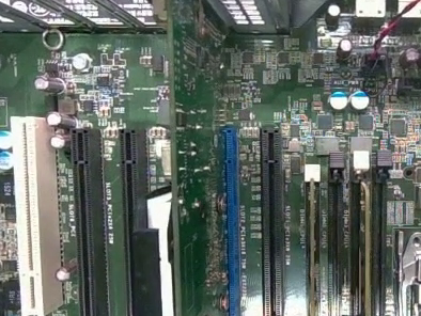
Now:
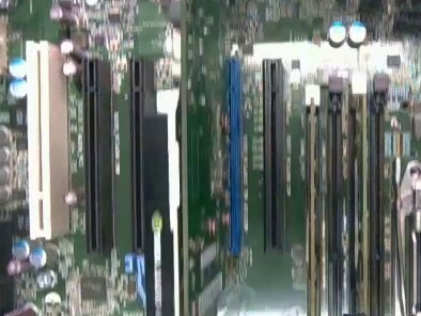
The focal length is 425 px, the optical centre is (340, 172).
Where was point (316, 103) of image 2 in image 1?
[316, 179]
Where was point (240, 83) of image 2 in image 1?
[237, 151]
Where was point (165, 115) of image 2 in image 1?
[156, 230]
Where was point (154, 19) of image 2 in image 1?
[145, 83]
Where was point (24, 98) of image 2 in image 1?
[10, 170]
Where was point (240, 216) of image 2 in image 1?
[238, 287]
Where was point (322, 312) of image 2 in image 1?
out of view
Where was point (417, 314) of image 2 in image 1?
out of view
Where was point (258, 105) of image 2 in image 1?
[255, 173]
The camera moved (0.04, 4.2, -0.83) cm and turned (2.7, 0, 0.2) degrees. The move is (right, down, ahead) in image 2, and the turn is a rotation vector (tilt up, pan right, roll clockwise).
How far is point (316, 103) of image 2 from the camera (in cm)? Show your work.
Match in image 1: (316, 179)
Lens distortion: small
Corrected for the turn = (316, 179) rotated by (-2.7, 0, -0.2) degrees = (316, 199)
Disparity in y = 199 − 103 = 96 px
Pixels from centre = 199 − 172 = 27 px
Depth = (focal length × move down − pixels from centre × move ahead) ÷ disparity = (425 × 4.2 − 27 × (-0.83)) ÷ 96 = (1785 − (-22.41)) ÷ 96 = 1807.41 ÷ 96 = 18.8 cm
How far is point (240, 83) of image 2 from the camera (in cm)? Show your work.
Match in image 1: (237, 151)
Lens distortion: small
Corrected for the turn = (237, 151) rotated by (-2.7, 0, -0.2) degrees = (237, 171)
Disparity in y = 171 − 83 = 88 px
Pixels from centre = 171 − 172 = -1 px
Depth = (focal length × move down − pixels from centre × move ahead) ÷ disparity = (425 × 4.2 − (-1) × (-0.83)) ÷ 88 = (1785 − 0.83) ÷ 88 = 1784.17 ÷ 88 = 20.3 cm
